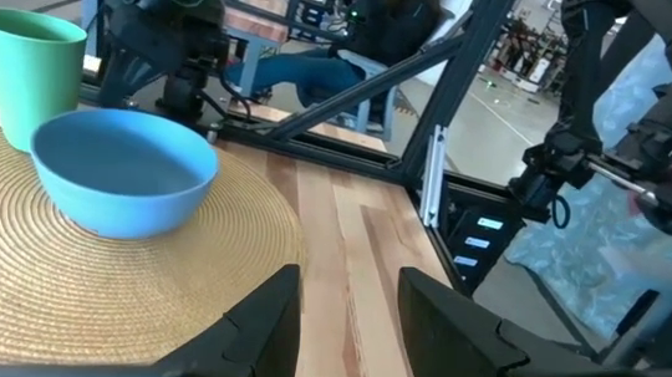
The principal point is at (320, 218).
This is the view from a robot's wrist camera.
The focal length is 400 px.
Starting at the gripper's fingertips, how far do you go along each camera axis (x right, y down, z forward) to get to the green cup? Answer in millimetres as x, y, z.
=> (-258, -170, 233)
